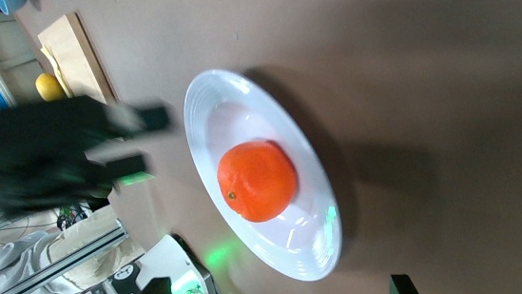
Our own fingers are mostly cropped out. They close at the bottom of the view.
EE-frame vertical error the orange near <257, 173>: Up by 2 cm
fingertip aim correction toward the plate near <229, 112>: Left by 6 cm; up by 7 cm
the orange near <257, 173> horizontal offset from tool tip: Left by 3 cm
